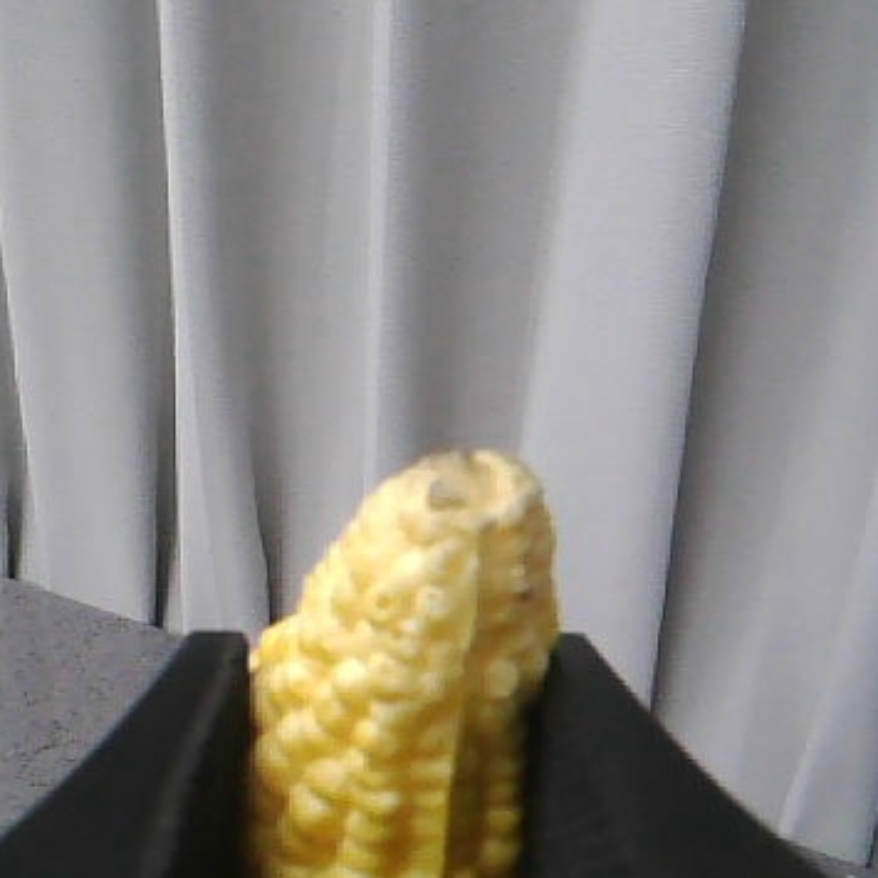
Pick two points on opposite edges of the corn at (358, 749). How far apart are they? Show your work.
Real span ≈ 2.0 cm
Opposite edges: (258, 744), (520, 758)
Span in pixels = √((520 − 258)² + (758 − 744)²) = 262 px
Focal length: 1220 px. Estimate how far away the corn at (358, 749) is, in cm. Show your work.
Depth = focal length × real span / span in pixels = 1220 × 2.0 / 262 = 9.3 cm
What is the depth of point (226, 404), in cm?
75.9
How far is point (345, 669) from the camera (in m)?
0.094
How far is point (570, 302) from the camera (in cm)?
62.3
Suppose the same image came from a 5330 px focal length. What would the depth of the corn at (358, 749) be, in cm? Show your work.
Depth = focal length × real span / span in pixels = 5330 × 2.0 / 262 = 40.7 cm
